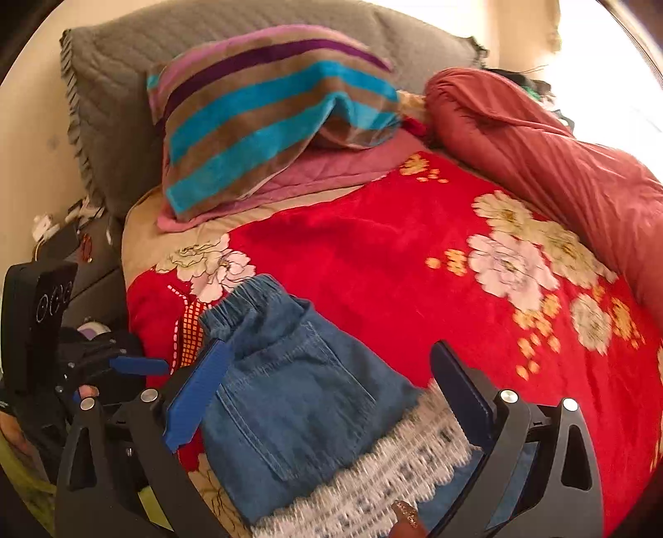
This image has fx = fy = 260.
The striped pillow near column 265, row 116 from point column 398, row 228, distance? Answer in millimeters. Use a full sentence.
Taking depth into account, the striped pillow near column 265, row 116 and point column 398, row 228 are 292 millimeters apart.
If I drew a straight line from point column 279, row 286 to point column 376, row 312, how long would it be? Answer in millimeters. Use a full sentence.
The real-world distance between point column 279, row 286 and point column 376, row 312 is approximately 109 millimeters.
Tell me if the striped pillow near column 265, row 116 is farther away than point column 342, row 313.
Yep
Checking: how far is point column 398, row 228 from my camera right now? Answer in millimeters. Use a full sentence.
The camera depth at point column 398, row 228 is 372 millimeters.
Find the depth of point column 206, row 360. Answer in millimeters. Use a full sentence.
The depth of point column 206, row 360 is 89 millimeters.
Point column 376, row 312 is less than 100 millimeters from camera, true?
Nope
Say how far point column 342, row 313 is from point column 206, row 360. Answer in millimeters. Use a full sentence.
From point column 342, row 313 to point column 206, row 360 it is 195 millimeters.
